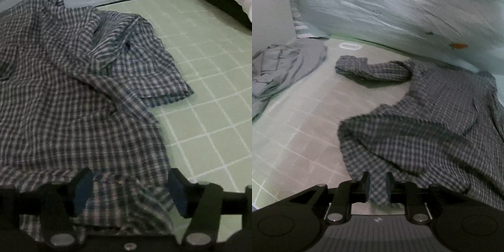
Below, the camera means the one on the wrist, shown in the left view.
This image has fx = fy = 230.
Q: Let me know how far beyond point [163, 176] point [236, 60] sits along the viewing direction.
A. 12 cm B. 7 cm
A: A
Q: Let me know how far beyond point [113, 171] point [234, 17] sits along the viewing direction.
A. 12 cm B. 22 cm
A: B
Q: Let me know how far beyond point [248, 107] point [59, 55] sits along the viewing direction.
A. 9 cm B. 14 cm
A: A
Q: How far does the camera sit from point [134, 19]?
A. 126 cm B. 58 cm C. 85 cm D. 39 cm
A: D
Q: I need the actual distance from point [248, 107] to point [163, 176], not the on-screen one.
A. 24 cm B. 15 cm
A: B
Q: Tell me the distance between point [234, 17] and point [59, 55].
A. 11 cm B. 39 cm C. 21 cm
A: B
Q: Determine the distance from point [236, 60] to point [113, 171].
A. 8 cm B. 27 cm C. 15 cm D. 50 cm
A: B
